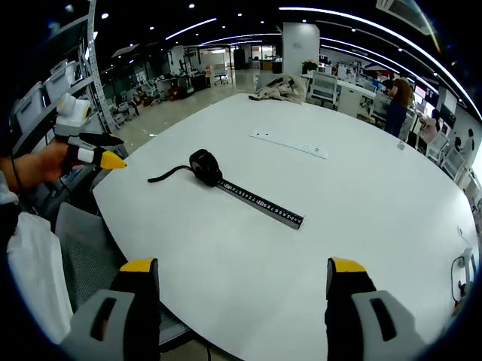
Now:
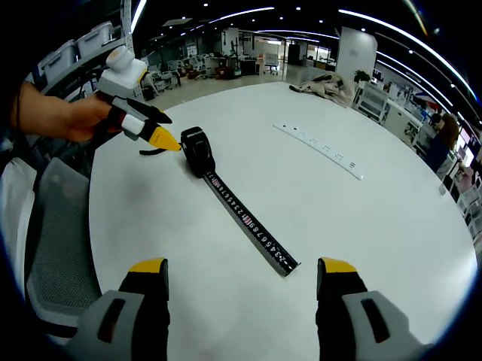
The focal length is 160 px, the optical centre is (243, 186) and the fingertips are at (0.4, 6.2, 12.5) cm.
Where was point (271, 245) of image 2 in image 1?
[282, 212]
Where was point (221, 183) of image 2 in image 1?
[232, 186]
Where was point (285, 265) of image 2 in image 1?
[295, 220]
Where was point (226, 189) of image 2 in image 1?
[237, 188]
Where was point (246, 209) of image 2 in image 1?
[257, 196]
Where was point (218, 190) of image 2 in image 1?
[232, 191]
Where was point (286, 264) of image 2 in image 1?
[296, 220]
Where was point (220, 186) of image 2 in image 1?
[232, 187]
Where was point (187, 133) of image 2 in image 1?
[197, 155]
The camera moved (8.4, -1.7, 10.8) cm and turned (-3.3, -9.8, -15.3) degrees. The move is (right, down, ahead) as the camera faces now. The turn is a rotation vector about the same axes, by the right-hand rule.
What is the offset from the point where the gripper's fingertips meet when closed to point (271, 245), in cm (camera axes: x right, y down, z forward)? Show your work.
In image 1: (282, 212)
Lens distortion: small
Corrected for the turn = (282, 212) rotated by (3.3, 9.8, 15.3) degrees = (304, 217)
Disparity in x = 304 - 271 = 33 px
Pixels from centre = 304 - 243 = 61 px
Depth = (focal length * move right - pixels from centre * move ahead) / disparity = (160 * 8.4 - 61 * 10.8) / 33 = (1344 - 658.8) / 33 = 685.2 / 33 = 20.8 cm
Right of the camera: about 3.8 cm
Down from the camera: about 8.3 cm
Offset = (right, down, depth) - fingertips = (3.8, 8.3, 20.8) - (0.4, 6.2, 12.5) = (3.4, 2.1, 8.3) cm
Would closing now pinch that exact spot? no
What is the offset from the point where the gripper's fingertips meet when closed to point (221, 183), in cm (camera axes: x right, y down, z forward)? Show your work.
In image 1: (232, 186)
Lens distortion: small
Corrected for the turn = (232, 186) rotated by (3.3, 9.8, 15.3) degrees = (261, 178)
Disparity in x = 261 - 221 = 40 px
Pixels from centre = 261 - 243 = 18 px
Depth = (focal length * move right - pixels from centre * move ahead) / disparity = (160 * 8.4 - 18 * 10.8) / 40 = (1344 - 194.4) / 40 = 1149.6 / 40 = 28.7 cm
Right of the camera: about -4.2 cm
Down from the camera: about -0.4 cm
Offset = (right, down, depth) - fingertips = (-4.2, -0.4, 28.7) - (0.4, 6.2, 12.5) = (-4.6, -6.6, 16.2) cm
Would closing now pinch that exact spot? no
